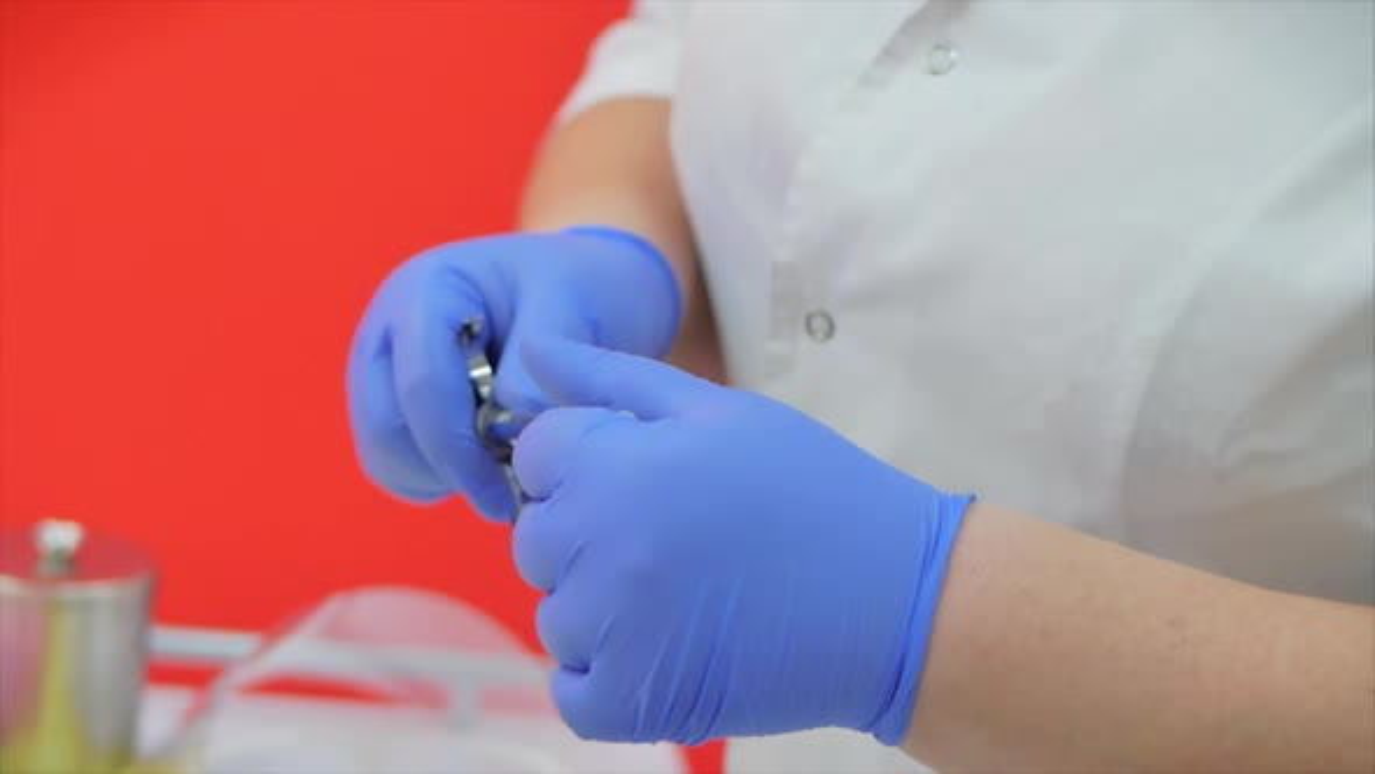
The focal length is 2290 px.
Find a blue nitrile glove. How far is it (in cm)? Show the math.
Pixel: (718, 560)
Edge pixels: (518, 448), (919, 667)
Apparent size = √((919 - 518)² + (667 - 448)²) = 457 px
Physical size ≈ 12.6 cm
Depth = focal length · physical size / apparent size = 2290 · 12.6 / 457 = 63.1 cm
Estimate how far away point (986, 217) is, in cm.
73.1
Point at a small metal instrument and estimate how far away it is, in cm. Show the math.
Pixel: (488, 404)
Edge pixels: (467, 320), (518, 516)
Apparent size = √((518 - 467)² + (516 - 320)²) = 203 px
Physical size ≈ 6.6 cm
Depth = focal length · physical size / apparent size = 2290 · 6.6 / 203 = 74.5 cm
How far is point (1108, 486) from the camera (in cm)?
73.1
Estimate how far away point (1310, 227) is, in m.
0.683
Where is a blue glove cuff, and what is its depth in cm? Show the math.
Pixel: (921, 618)
Edge pixels: (889, 744), (956, 495)
Apparent size = √((956 - 889)² + (744 - 495)²) = 258 px
Physical size ≈ 7.2 cm
Depth = focal length · physical size / apparent size = 2290 · 7.2 / 258 = 63.9 cm
